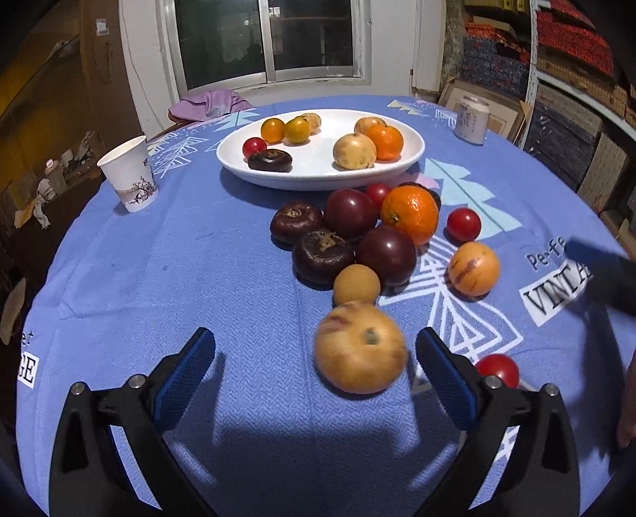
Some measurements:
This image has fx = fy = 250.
i need the depth for the small round beige fruit at (356, 284)
Answer in centimetres. Reply in plain English. Answer: Looking through the camera, the small round beige fruit at (356, 284) is about 13.4 cm away.
Would you say the blue patterned tablecloth at (179, 259) lies more than 8.3 cm from where the camera is? Answer: yes
Estimate the true distance between the pale drink can at (471, 118) and the blue patterned tablecloth at (179, 259). Answer in centimetres. Reply in plain English. Answer: As the crow flies, the pale drink can at (471, 118) to the blue patterned tablecloth at (179, 259) is 49.7 cm.
In three-dimensional space, how far apart are the small red tomato at (463, 225) and the small round beige fruit at (356, 284)? Answer in centimetres. Reply in plain English. Answer: From the small red tomato at (463, 225) to the small round beige fruit at (356, 284) it is 11.1 cm.
For pixel (158, 210) and the bright orange at (410, 214), which is farther from the camera? Reply in plain English. Answer: Of the two, pixel (158, 210) and the bright orange at (410, 214), the farther is pixel (158, 210).
whether the pale drink can at (471, 118) is farther from the viewer than the oval white plate at (318, 179) Answer: yes
How much greater is the camera distance to the small red tomato at (463, 225) than to pixel (270, 348)? Answer in centimetres. Reply in plain English. Answer: The depth offset of the small red tomato at (463, 225) relative to pixel (270, 348) is 3.5 cm.
Could you estimate how far pixel (221, 340) is from the camera? Answer in centimetres. Reply in plain English. Answer: The camera sees pixel (221, 340) at a depth of 13.6 cm.
